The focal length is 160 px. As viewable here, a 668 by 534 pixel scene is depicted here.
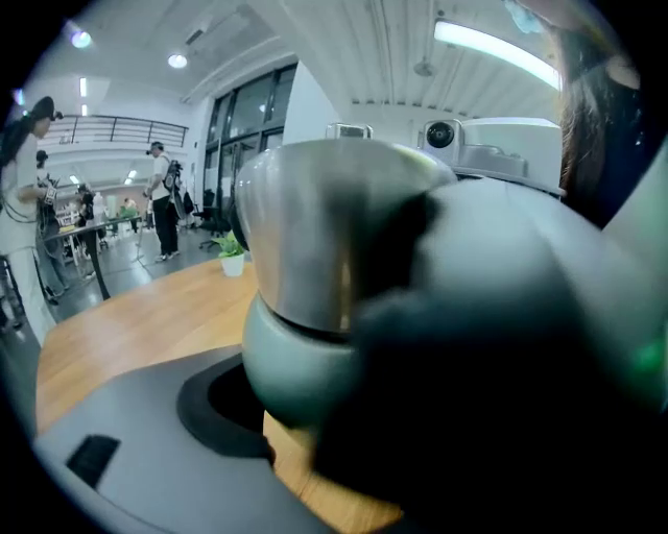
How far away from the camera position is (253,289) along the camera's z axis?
551 mm

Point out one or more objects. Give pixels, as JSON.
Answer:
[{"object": "cup", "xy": [305, 235]}]
